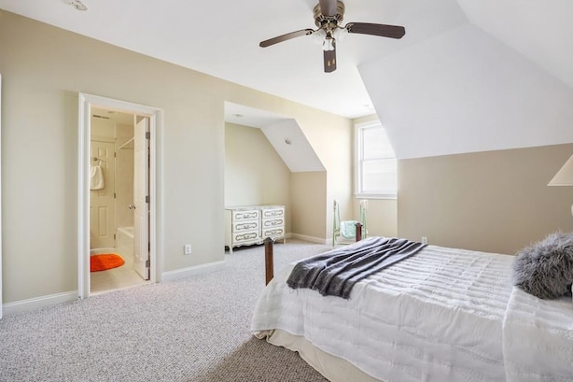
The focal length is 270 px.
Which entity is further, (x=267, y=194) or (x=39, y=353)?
(x=267, y=194)

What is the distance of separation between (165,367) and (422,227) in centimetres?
367

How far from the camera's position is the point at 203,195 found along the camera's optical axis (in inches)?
147

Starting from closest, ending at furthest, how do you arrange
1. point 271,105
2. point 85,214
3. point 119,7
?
point 119,7 < point 85,214 < point 271,105

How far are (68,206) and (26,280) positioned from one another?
74cm

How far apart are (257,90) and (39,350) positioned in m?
3.82

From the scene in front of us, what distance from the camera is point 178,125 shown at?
3519 mm

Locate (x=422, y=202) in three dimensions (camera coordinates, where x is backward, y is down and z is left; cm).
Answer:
(-405, 17, -203)

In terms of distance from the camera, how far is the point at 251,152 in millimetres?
5699

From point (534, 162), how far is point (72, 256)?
16.8 feet

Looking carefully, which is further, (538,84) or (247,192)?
(247,192)

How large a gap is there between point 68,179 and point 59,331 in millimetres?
1415

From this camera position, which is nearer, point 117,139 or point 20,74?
point 20,74

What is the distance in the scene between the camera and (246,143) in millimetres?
5631

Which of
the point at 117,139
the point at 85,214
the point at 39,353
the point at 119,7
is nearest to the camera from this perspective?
the point at 39,353

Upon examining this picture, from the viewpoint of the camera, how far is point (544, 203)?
10.00 ft

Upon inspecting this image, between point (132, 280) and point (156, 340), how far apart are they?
1650 millimetres

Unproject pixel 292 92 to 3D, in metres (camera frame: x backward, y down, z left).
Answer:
(-4.43, -1.58, -0.10)

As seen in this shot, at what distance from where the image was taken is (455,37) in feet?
8.79

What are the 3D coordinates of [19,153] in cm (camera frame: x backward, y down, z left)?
(-256, -34, 246)

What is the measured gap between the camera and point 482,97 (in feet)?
9.92

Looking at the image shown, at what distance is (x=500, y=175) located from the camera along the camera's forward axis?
10.9ft

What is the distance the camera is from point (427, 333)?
4.22ft
